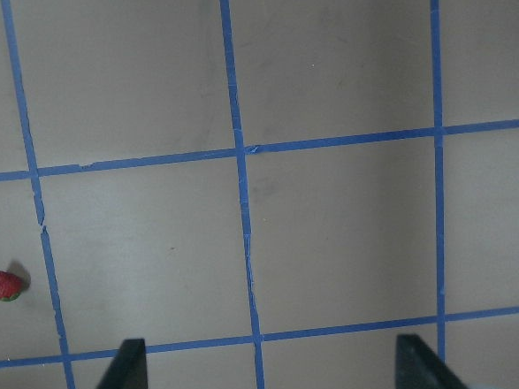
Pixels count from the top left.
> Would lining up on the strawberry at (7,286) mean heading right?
No
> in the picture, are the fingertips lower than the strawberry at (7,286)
Yes
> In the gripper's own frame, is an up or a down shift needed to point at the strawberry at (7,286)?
down
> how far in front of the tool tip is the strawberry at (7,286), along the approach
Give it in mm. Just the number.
308
